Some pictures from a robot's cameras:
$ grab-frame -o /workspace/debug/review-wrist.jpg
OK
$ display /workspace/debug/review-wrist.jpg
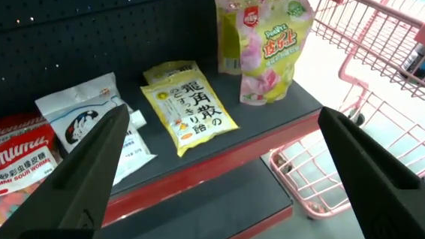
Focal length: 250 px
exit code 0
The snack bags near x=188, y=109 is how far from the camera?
487 mm
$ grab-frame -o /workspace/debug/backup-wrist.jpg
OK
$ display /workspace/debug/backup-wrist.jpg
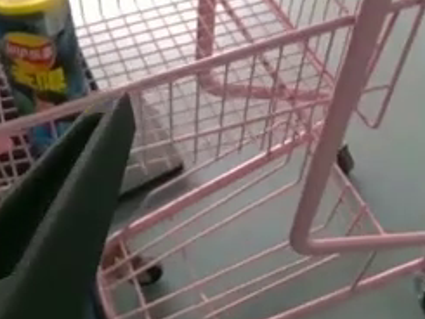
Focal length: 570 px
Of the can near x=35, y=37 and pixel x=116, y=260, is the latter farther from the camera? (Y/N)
Y
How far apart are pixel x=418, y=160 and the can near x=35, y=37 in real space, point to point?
1035 mm
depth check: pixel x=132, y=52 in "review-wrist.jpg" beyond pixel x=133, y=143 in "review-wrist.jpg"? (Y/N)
Y
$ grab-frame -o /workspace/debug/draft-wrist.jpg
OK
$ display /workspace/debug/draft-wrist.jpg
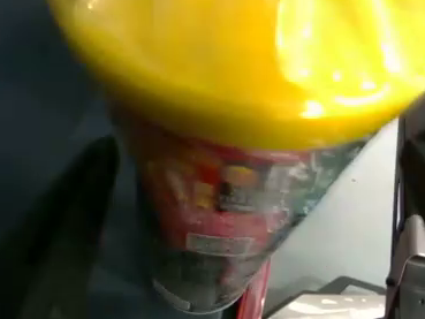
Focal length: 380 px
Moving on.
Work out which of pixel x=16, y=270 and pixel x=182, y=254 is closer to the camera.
pixel x=16, y=270
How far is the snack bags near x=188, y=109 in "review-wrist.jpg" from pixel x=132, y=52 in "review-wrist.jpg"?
200 mm
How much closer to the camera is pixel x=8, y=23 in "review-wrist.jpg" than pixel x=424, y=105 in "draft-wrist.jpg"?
72 mm
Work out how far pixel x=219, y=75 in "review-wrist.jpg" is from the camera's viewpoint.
605 mm
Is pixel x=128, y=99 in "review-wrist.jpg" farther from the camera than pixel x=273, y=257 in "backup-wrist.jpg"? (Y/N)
N
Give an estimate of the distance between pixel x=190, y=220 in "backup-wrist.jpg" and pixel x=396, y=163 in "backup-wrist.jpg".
497 mm
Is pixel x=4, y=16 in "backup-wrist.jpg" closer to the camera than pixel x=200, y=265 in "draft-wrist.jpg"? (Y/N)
N
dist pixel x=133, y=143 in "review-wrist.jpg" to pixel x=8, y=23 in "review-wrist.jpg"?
292 mm
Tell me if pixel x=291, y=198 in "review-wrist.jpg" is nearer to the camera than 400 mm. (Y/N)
N
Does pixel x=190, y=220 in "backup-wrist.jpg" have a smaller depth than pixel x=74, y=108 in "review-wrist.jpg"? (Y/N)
N
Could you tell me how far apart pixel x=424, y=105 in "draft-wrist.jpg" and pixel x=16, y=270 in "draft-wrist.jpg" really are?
526 mm
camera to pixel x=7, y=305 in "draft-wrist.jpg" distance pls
70 mm
